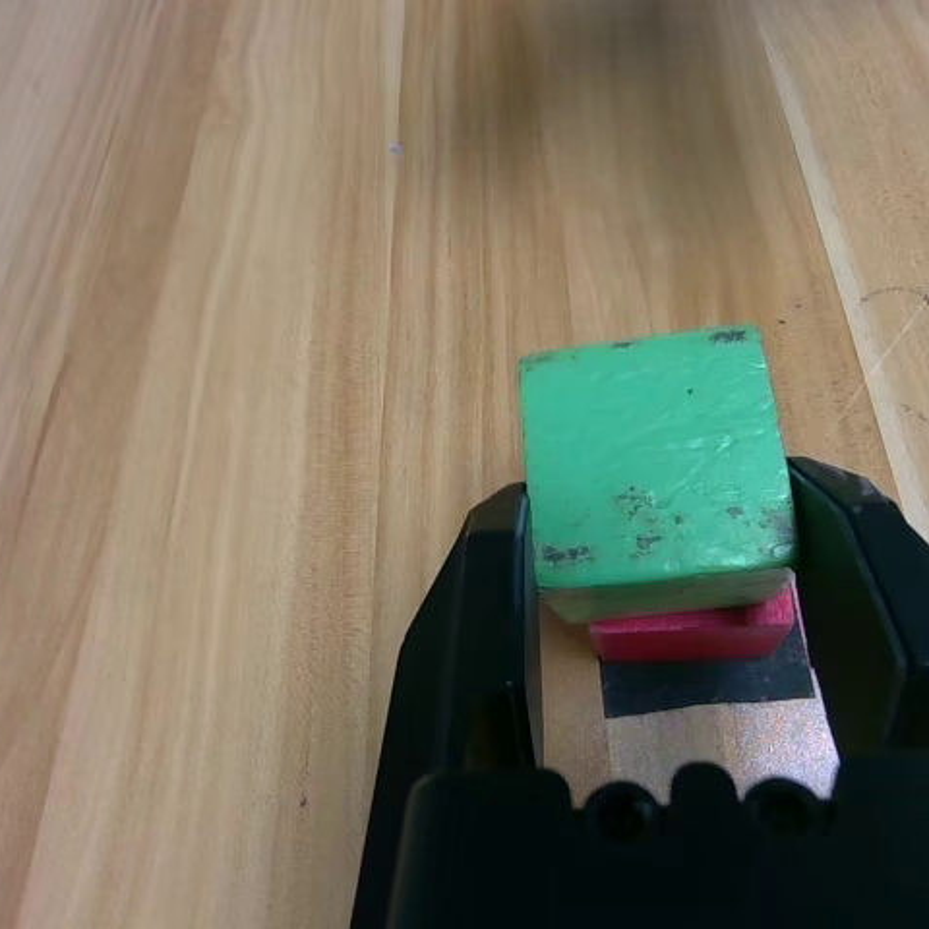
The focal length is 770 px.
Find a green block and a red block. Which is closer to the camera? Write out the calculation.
Green block: pixel (657, 463), depth ~ 11.3 cm
Red block: pixel (755, 629), depth ~ 14.3 cm
Depths: 11.3 < 14.3
Closer to the camera: green block
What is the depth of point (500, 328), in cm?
23.3
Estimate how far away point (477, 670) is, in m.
0.085
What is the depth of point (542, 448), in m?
0.116
